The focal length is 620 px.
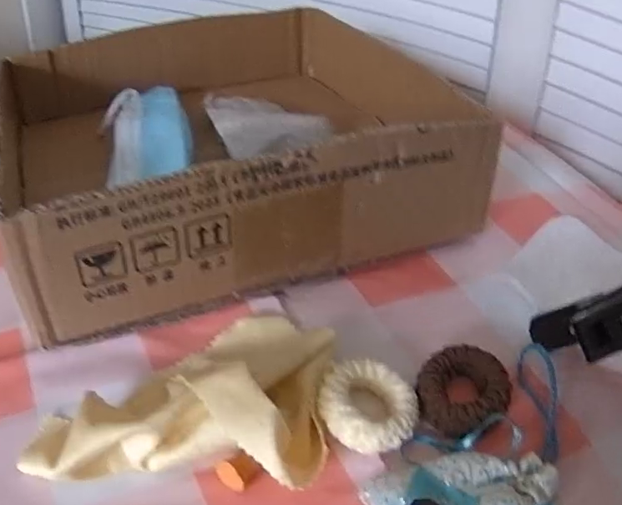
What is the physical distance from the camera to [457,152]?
1.017ft

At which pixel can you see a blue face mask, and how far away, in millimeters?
(161, 143), 358 millimeters

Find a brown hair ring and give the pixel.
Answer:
[463,389]

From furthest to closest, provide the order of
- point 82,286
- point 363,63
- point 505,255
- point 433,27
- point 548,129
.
1. point 433,27
2. point 548,129
3. point 363,63
4. point 505,255
5. point 82,286

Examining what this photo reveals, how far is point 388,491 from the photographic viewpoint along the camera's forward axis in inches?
8.26

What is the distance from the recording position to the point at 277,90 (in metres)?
0.497

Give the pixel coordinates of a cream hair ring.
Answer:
[370, 406]

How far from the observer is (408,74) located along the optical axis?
0.386 meters

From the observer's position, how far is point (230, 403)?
0.704 ft

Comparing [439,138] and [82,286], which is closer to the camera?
[82,286]

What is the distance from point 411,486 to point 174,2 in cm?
76.8

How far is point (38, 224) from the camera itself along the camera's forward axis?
0.230 metres

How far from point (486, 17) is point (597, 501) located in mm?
456

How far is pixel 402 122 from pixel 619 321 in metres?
0.225

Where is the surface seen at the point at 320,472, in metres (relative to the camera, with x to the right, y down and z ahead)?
(0.005, 0.082, 0.225)

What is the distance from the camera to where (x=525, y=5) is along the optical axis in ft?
1.566

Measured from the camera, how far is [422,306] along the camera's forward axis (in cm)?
31.3

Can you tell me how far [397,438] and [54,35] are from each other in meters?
1.000

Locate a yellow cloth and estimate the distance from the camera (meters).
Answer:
(199, 406), 0.218 meters

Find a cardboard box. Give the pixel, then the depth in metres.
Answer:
(374, 214), 0.310 metres

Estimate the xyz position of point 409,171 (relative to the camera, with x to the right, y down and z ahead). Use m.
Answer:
(0.049, -0.040, 0.303)

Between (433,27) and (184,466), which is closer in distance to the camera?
(184,466)
